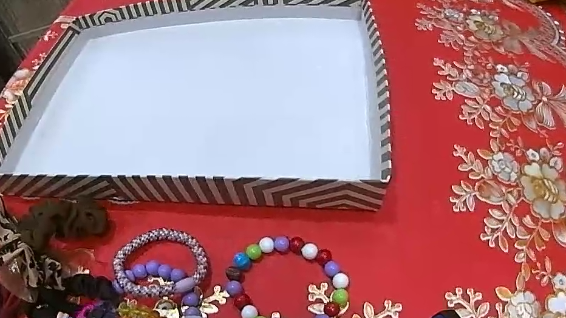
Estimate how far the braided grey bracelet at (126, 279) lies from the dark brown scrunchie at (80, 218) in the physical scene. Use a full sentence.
The distance separating the dark brown scrunchie at (80, 218) and the braided grey bracelet at (126, 279) is roughly 58 mm.
